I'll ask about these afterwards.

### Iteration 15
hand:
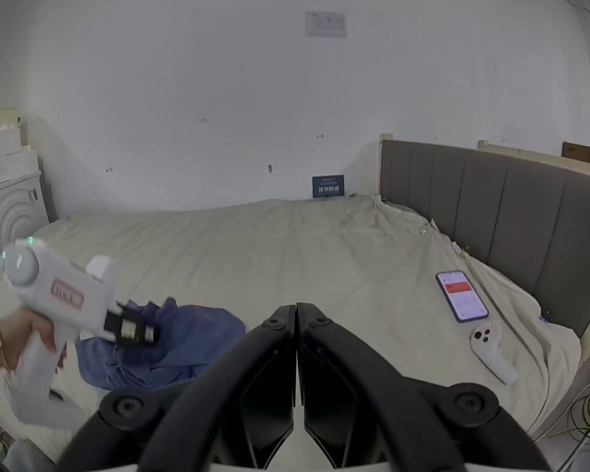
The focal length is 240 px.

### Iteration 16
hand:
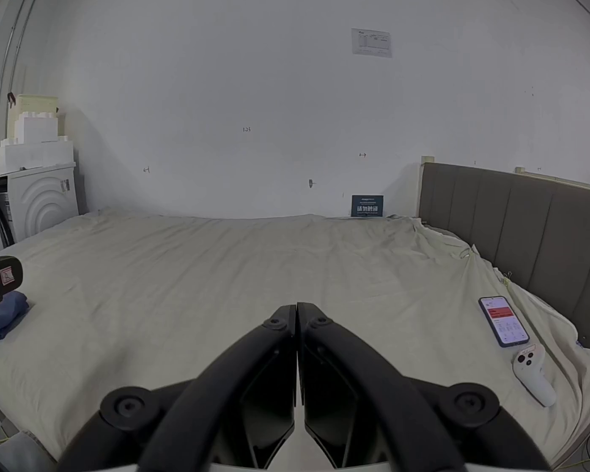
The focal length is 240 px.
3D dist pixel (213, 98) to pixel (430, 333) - 135 cm
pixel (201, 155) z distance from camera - 120 cm
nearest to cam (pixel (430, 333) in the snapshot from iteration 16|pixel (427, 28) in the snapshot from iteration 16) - Pixel (430, 333) in the snapshot from iteration 16
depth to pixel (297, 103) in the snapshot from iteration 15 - 109 cm
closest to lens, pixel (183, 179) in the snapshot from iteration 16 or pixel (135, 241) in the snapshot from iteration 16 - Pixel (135, 241) in the snapshot from iteration 16
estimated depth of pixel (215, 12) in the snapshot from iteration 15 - 83 cm
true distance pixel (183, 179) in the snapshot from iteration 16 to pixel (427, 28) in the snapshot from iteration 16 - 168 cm
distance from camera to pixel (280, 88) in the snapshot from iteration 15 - 105 cm
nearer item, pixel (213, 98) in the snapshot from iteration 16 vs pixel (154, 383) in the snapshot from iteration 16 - Pixel (154, 383) in the snapshot from iteration 16
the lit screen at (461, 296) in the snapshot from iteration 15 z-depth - 45 cm
